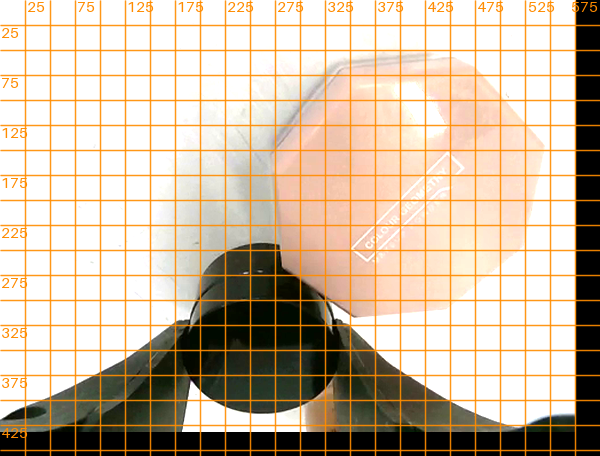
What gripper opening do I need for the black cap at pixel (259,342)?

Around 1.8 in across.

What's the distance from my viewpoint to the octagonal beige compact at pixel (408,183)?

Its depth is about 4.1 in.

